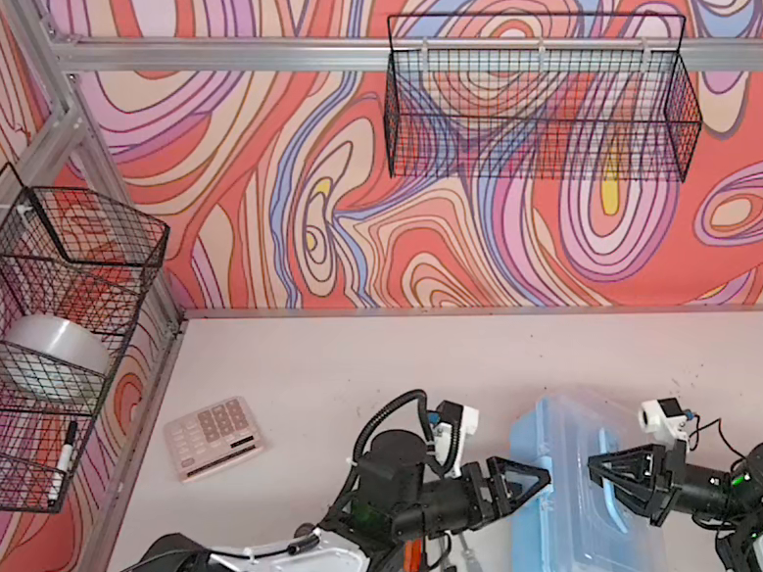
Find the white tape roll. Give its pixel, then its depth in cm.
(61, 364), 71.3 cm
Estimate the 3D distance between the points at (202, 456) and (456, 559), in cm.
39.2
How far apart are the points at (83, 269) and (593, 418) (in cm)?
74.5
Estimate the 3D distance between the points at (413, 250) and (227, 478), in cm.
46.6
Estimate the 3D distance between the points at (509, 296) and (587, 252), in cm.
15.9
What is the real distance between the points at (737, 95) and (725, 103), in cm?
2.0
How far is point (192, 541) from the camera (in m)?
0.518
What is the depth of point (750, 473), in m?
0.736
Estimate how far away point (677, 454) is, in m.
0.798
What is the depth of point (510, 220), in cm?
115.0
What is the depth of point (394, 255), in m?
1.198
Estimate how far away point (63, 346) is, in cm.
75.0
